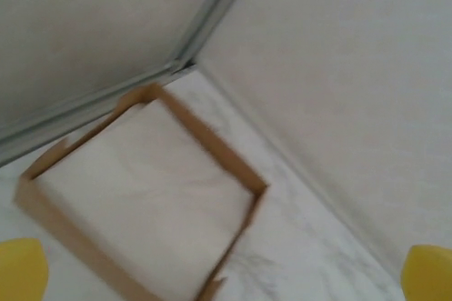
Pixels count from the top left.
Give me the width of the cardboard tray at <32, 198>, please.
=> 213 millimeters
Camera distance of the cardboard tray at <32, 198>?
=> 318 millimeters
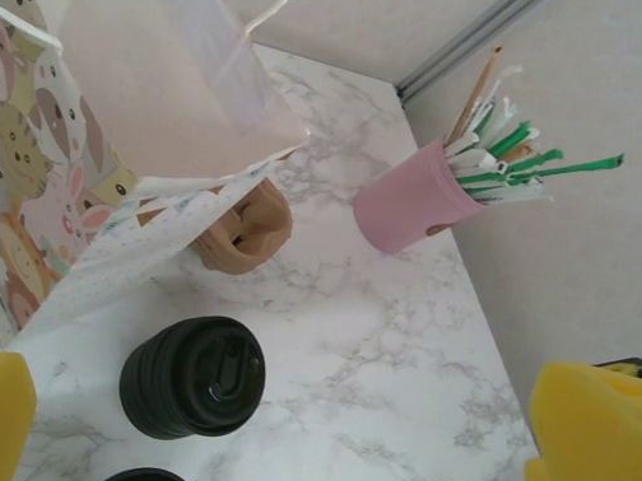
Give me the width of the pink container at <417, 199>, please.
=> 103 millimeters
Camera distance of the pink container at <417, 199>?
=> 630 millimeters
